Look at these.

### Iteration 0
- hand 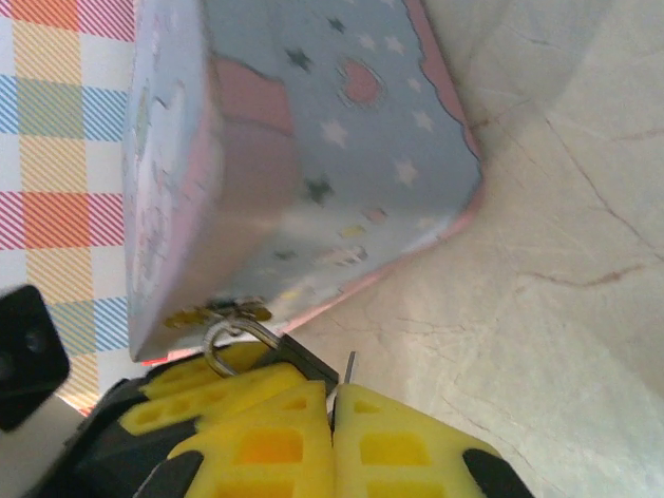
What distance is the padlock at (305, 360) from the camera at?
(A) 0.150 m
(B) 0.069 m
A

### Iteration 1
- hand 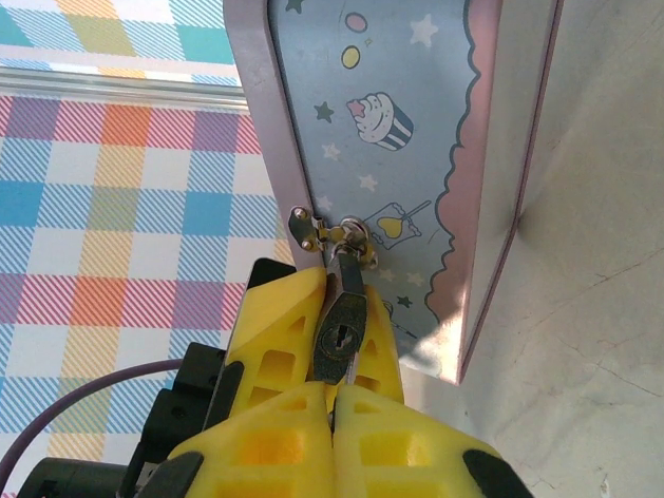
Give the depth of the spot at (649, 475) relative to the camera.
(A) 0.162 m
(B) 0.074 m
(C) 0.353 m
A
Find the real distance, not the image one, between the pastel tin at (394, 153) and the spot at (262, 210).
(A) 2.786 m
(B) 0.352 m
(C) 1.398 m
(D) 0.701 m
D
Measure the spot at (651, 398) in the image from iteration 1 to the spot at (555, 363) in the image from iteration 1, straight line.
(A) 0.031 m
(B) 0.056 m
B
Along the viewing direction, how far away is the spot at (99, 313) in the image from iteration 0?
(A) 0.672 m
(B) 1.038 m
A
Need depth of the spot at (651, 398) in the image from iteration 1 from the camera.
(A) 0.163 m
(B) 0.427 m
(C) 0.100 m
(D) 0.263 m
A
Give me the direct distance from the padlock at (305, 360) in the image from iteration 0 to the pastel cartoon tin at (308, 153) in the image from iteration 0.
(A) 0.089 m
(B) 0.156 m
A
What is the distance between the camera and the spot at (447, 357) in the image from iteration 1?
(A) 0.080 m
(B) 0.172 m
B
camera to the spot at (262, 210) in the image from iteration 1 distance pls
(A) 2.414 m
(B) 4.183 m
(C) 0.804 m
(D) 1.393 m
C
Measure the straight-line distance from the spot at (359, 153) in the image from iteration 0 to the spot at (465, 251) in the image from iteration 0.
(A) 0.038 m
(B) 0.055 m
B
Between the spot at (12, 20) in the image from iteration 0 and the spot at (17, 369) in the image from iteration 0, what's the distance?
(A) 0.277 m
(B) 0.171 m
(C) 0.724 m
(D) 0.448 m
C
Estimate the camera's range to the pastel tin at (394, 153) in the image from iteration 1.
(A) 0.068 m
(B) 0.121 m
B
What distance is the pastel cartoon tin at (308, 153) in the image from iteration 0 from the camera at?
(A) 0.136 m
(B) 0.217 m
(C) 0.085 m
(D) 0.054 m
C
